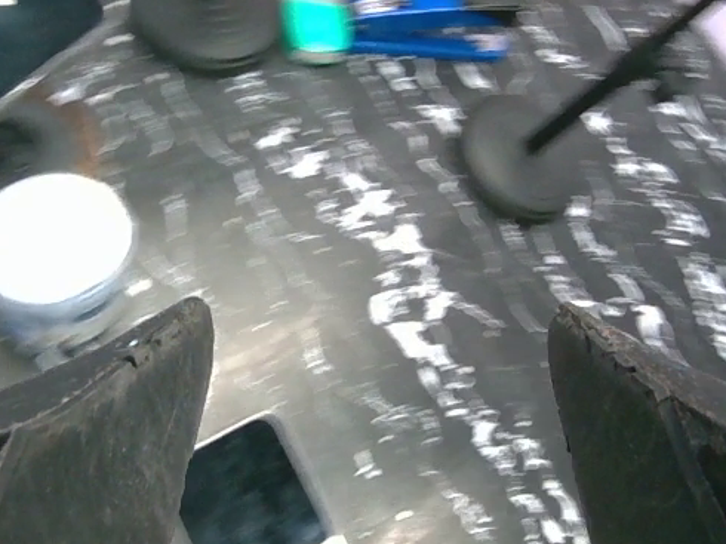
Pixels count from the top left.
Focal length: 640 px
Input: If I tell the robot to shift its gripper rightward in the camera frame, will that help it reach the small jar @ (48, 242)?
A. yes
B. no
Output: B
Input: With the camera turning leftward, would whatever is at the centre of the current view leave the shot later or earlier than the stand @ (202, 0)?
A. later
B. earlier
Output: B
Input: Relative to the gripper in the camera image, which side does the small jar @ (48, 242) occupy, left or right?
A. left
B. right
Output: A
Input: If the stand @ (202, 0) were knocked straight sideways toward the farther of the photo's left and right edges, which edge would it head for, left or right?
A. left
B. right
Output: B
